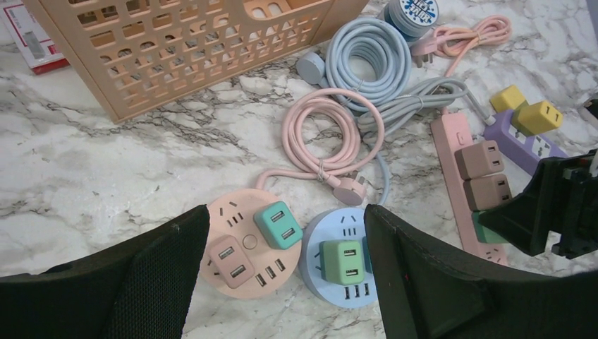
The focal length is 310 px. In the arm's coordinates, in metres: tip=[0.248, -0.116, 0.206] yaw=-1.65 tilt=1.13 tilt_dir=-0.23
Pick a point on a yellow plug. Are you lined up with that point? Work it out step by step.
Yellow plug: pixel (539, 118)
Going straight down, the gripper lands at: (241, 229)
Gap right in the picture ≈ 0.393 m
Gap up in the picture ≈ 0.151 m
Picture right, in the arm's axes = (cos(yaw), sin(yaw)) = (cos(-1.65), sin(-1.65)) = (-0.079, -0.997)
Picture up, in the arm's axes = (-sin(yaw), cos(yaw)) = (0.997, -0.079)
Move = gap right · picture right + gap up · picture up = 0.393 · (-0.079, -0.997) + 0.151 · (0.997, -0.079) = (0.119, -0.404) m
New position = tip + move = (0.248, -0.116) + (0.119, -0.404) = (0.367, -0.520) m
Distance to move = √(0.119² + (-0.404)²) = 0.421 m
Lined up (within 0.02 m)? 0.421 ≥ 0.02, so no
